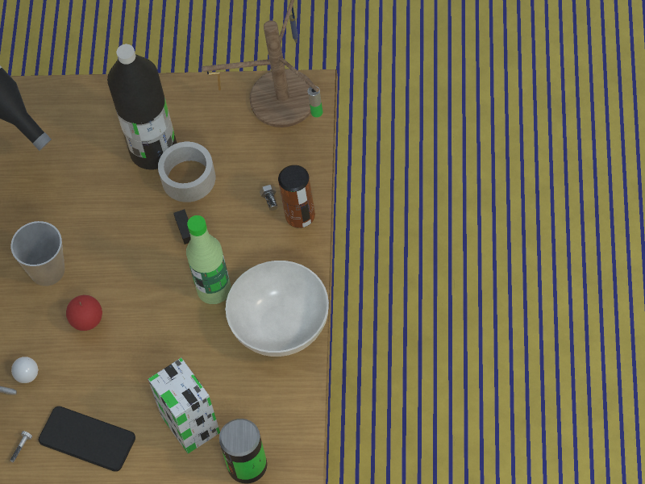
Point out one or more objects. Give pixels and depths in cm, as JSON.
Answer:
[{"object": "bolt", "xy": [22, 443], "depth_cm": 342.8}, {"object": "bottle", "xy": [206, 263], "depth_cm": 341.8}]

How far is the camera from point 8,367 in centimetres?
351.4

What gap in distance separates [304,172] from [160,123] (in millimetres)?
278

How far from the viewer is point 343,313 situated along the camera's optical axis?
4.193m

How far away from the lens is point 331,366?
13.570 ft

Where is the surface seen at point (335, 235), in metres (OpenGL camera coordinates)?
(0.028, 0.013, -4.283)

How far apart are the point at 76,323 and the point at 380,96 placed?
118.2 centimetres

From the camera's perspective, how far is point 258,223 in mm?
3613

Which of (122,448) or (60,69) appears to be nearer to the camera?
(122,448)

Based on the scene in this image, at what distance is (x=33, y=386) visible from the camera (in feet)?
11.457

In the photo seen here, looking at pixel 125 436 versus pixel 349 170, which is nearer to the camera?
pixel 125 436

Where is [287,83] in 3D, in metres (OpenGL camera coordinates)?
(-0.063, 0.285, -3.688)

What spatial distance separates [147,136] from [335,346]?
76.8 cm

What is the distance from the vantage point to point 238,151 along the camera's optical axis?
12.106 feet

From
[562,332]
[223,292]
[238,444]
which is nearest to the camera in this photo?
[238,444]

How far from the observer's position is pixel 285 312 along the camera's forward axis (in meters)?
3.518

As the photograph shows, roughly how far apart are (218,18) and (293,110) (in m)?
0.929

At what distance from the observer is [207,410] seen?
3332 mm
